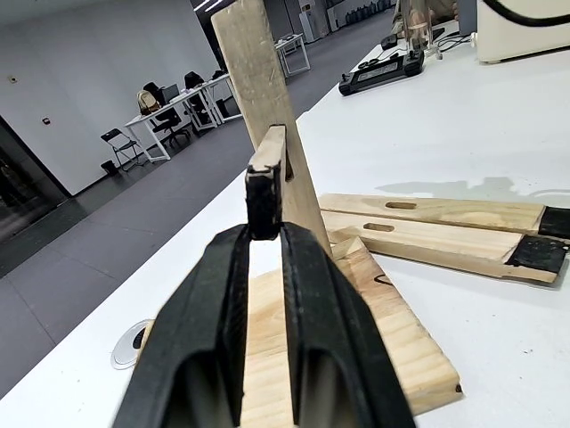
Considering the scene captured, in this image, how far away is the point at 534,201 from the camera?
0.846 feet

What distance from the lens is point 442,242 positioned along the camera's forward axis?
0.781 feet

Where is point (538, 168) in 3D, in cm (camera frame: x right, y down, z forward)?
(28.2, -5.8, 29.1)

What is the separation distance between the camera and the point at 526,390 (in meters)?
0.153

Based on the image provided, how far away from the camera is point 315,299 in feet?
0.203

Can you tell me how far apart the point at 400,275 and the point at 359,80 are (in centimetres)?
75.2

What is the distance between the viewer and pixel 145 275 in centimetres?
44.7

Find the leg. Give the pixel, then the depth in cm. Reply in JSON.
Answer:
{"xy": [265, 107], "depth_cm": 17.3}

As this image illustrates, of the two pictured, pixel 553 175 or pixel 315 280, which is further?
pixel 553 175

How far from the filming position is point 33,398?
1.012 feet

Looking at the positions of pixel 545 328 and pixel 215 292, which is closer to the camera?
pixel 215 292

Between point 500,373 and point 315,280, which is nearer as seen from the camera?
point 315,280

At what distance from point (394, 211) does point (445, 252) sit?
0.246ft

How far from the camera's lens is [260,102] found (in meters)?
0.172

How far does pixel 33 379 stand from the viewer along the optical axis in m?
0.337

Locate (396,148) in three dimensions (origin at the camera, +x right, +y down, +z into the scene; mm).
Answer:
(201, -126, 459)

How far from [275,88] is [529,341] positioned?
0.228m

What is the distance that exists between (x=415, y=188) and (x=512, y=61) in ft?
1.637
